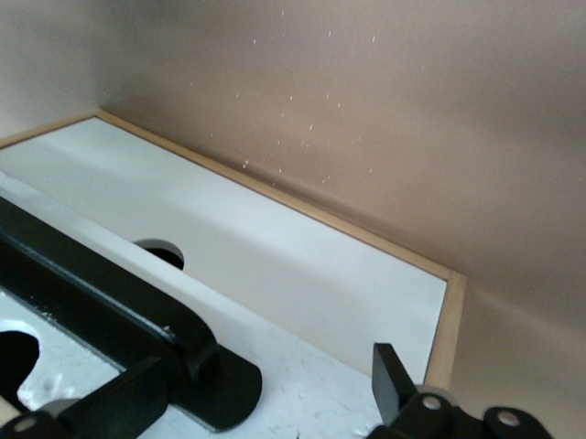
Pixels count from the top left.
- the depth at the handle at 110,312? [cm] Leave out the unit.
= 15.3
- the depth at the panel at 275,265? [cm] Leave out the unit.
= 20.9
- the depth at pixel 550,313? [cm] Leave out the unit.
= 21.2
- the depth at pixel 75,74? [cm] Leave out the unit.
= 30.2
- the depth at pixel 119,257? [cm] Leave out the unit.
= 19.0
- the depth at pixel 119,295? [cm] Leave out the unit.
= 15.3
